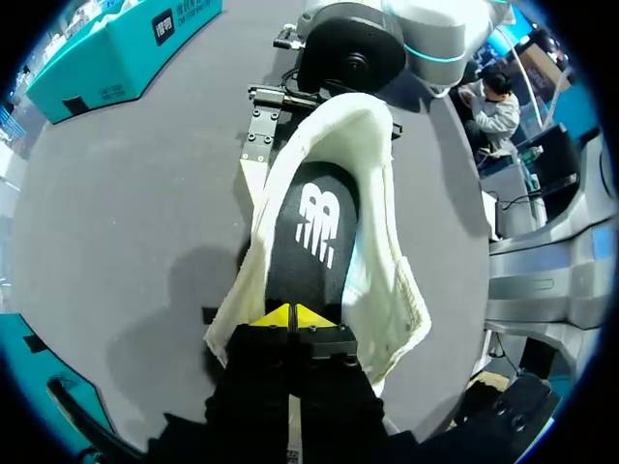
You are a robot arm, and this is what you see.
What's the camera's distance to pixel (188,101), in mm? 187 millimetres.
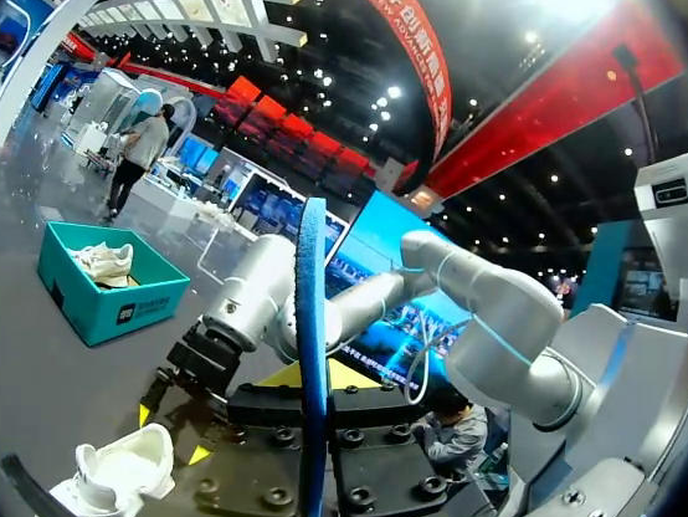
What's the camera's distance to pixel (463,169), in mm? 5199 millimetres.
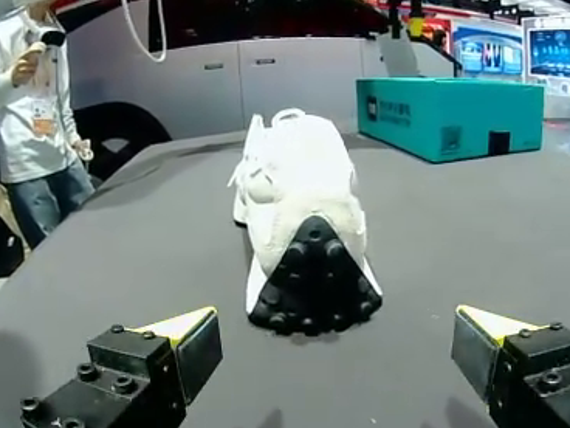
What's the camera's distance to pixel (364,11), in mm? 2420 millimetres.
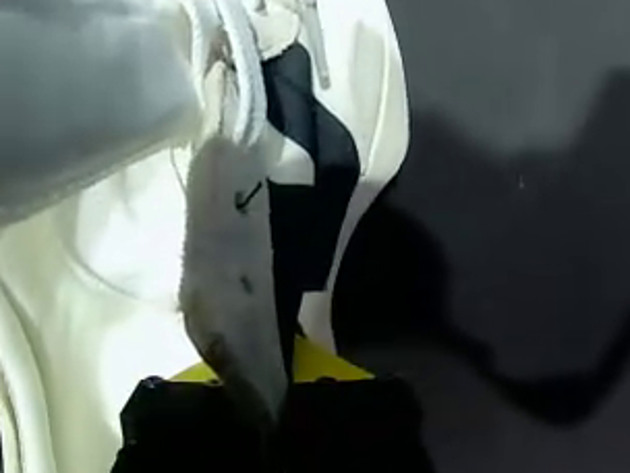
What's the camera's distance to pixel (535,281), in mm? 199 millimetres.
